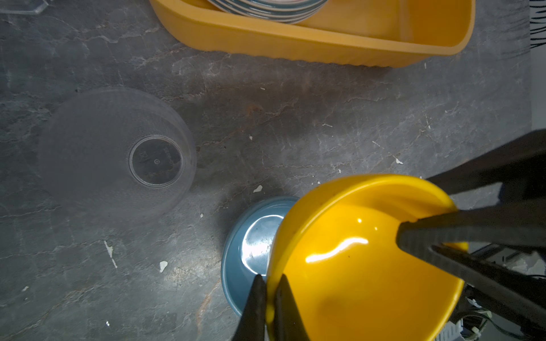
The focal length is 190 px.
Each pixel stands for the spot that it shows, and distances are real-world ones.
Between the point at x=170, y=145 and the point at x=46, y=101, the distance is 9.3 centimetres.
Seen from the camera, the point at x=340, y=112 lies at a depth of 24.8 centimetres.
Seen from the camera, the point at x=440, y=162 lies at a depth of 32.0 centimetres.
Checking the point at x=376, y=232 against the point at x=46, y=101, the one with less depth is the point at x=376, y=232.
